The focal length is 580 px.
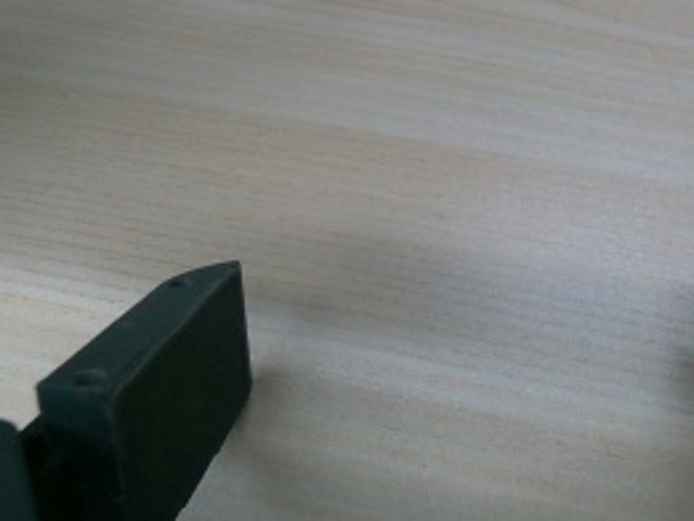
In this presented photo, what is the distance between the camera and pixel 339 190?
154 mm

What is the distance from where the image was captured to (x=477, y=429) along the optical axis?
0.12 m

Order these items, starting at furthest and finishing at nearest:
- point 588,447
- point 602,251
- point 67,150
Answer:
point 67,150 → point 602,251 → point 588,447

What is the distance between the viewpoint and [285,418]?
0.13m

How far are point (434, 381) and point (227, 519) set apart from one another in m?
0.05

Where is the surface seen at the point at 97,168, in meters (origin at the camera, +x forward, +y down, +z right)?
(0.167, -0.025, -0.066)

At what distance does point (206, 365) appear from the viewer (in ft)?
0.27

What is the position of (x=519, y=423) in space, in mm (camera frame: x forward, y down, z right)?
(118, 35, 37)

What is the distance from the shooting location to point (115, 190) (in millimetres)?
162

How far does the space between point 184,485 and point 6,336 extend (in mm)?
87

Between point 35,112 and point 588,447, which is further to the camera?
point 35,112

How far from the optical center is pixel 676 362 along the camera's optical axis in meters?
0.12

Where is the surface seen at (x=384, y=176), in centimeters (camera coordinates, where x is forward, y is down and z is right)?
(15.5, -2.2, 1.0)

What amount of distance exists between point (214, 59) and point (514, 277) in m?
0.12

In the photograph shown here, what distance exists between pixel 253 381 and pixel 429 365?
38 mm

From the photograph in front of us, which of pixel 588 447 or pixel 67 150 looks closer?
pixel 588 447

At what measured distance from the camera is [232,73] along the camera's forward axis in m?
0.18

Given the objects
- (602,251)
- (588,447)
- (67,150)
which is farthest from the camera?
(67,150)

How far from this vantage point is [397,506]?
0.11m

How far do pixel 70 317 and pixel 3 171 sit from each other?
0.05m

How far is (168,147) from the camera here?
168mm

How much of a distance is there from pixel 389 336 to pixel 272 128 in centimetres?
7.2

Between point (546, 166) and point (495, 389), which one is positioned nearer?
point (495, 389)
